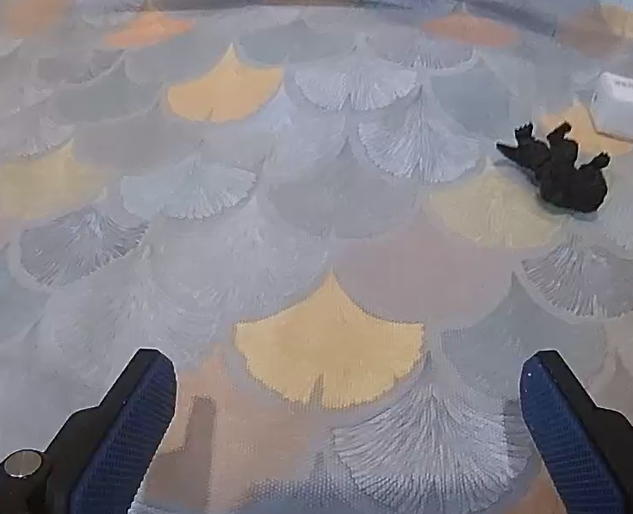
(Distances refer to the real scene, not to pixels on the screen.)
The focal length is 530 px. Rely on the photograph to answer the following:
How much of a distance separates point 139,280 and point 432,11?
22.1cm

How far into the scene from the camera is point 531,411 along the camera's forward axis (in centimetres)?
10.8

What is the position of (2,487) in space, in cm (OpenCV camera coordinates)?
(-4.9, 3.7, 6.7)

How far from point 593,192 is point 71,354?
0.20 meters

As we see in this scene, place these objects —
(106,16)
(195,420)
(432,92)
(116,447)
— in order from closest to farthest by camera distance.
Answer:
(116,447), (195,420), (432,92), (106,16)

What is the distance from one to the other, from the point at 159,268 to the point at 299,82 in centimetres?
11.2

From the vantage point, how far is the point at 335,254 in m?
0.18

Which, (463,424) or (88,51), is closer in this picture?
(463,424)

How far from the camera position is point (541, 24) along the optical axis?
0.919ft

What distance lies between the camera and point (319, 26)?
0.26 meters

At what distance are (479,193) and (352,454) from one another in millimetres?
119

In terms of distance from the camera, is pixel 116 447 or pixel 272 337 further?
pixel 272 337

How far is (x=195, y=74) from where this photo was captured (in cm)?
24.8

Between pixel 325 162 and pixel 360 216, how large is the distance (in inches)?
1.25

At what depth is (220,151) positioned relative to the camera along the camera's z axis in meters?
0.21

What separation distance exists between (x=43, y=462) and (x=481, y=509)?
105mm

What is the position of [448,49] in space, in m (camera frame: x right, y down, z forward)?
(0.067, -0.105, 0.249)

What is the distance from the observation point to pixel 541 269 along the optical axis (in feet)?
0.58

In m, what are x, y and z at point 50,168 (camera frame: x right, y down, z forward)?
(-0.116, -0.036, 0.207)

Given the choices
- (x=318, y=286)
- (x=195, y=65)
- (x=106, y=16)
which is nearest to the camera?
(x=318, y=286)

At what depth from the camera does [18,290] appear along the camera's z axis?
0.16 meters

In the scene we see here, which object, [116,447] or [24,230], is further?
[24,230]

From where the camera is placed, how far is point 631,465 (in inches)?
2.79
